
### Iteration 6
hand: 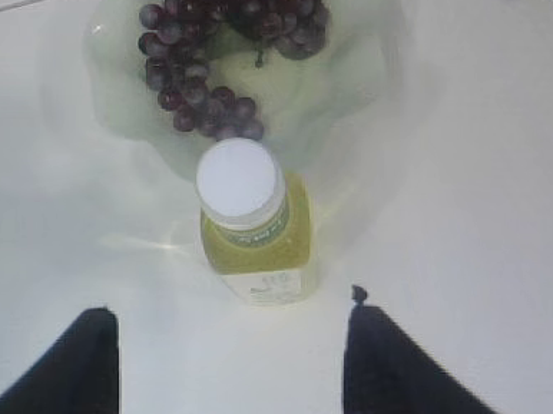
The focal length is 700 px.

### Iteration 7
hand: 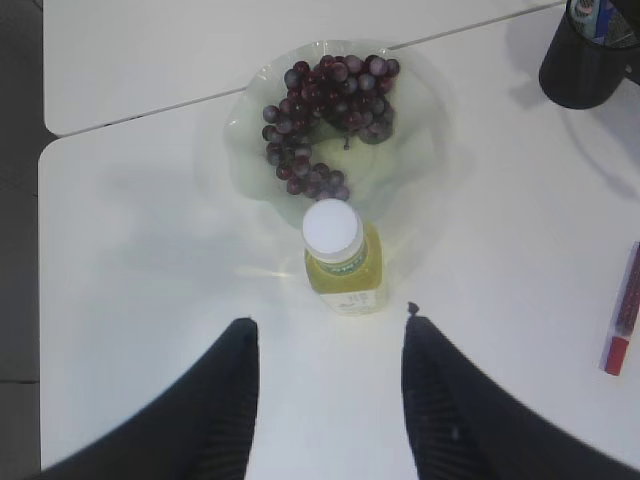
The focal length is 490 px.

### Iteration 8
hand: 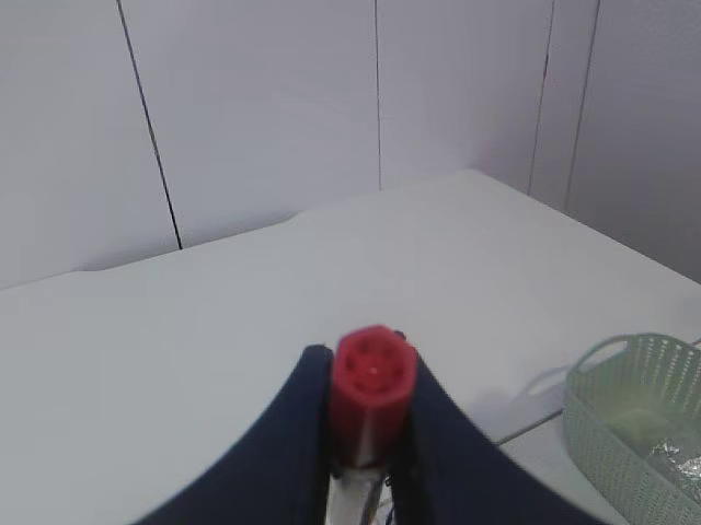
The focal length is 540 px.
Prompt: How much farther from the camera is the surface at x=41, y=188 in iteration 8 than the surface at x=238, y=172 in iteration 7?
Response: 26.0 cm

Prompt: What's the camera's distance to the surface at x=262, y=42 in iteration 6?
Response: Approximately 53.5 cm

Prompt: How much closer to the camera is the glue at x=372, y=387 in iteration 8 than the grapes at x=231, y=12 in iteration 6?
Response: 43.2 cm

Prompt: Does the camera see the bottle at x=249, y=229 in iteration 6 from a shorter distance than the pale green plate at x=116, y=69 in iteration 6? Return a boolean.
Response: True

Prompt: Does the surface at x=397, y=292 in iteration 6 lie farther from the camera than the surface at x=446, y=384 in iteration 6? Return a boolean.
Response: True

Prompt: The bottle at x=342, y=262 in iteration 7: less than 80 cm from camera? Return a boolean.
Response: True

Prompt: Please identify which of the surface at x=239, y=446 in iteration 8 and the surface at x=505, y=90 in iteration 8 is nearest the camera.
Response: The surface at x=239, y=446 in iteration 8

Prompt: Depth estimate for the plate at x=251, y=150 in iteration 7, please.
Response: Approximately 54.4 cm

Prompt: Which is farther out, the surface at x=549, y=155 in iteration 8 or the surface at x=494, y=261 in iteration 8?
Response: The surface at x=549, y=155 in iteration 8

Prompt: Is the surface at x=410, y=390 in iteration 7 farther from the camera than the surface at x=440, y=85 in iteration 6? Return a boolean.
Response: False

